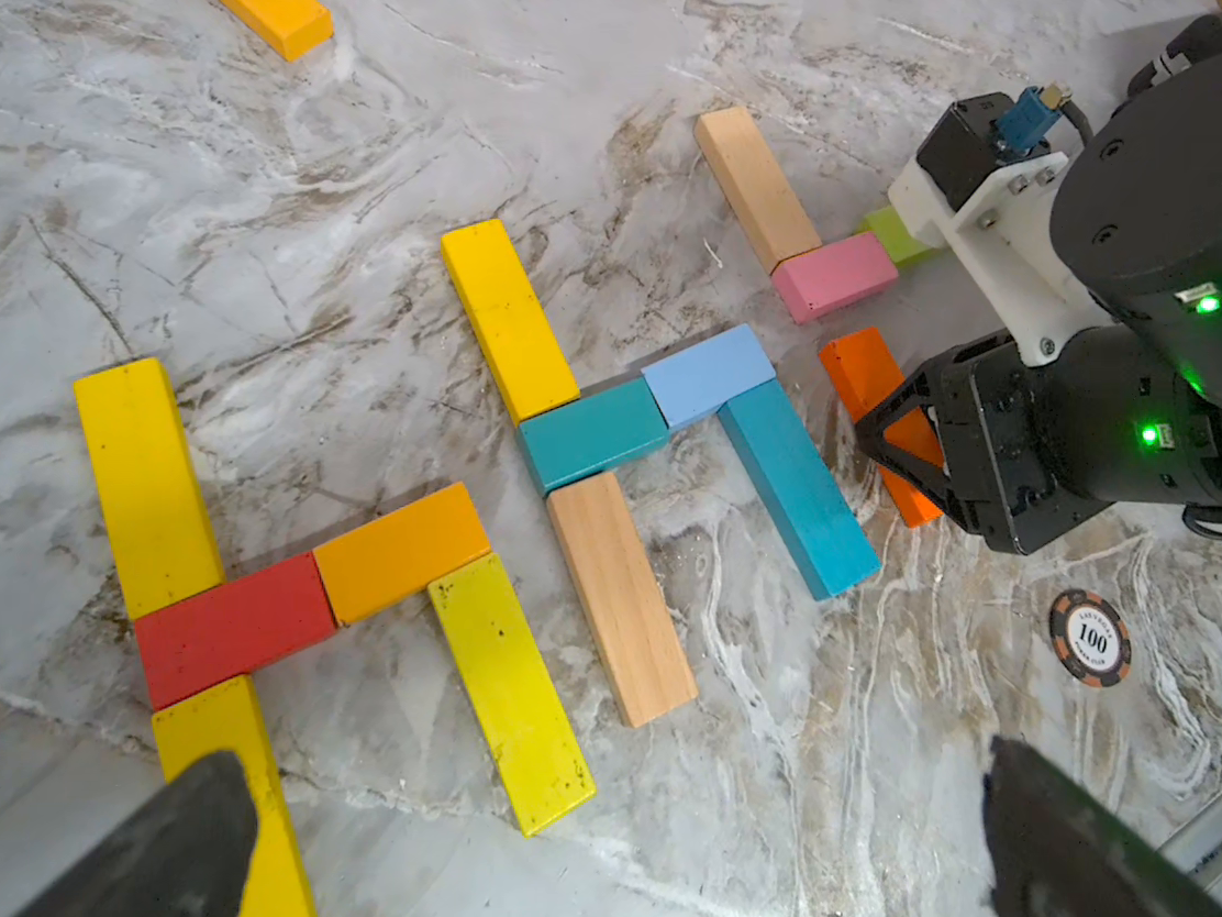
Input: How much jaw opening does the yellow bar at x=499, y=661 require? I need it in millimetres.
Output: 28
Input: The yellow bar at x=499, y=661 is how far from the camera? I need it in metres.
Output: 0.274
